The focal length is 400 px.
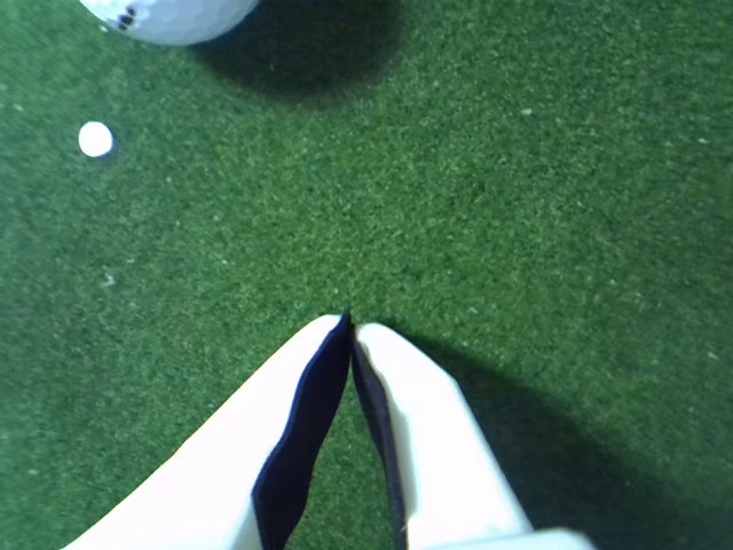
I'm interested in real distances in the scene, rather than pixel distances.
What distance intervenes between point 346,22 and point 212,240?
0.235 feet

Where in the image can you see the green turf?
(514, 230)

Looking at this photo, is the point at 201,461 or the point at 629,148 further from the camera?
the point at 629,148

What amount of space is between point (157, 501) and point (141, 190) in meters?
0.10

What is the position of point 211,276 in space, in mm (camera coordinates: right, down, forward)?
(-38, -8, 123)

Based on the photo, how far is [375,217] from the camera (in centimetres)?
11.5

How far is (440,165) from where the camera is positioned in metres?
0.11

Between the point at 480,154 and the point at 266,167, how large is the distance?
6.1 cm

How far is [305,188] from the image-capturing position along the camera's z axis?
0.382 ft

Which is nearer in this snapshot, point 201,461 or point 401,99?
point 201,461

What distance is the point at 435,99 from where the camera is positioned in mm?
109

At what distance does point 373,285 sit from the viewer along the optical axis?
0.12 m

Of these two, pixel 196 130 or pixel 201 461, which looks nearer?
pixel 201 461

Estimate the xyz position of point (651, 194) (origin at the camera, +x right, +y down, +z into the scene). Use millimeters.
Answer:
(85, -29, 106)

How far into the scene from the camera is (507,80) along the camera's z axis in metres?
0.11

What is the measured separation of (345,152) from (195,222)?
5.0 cm

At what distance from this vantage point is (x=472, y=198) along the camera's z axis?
111mm

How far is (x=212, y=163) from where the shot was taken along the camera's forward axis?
11.9 cm
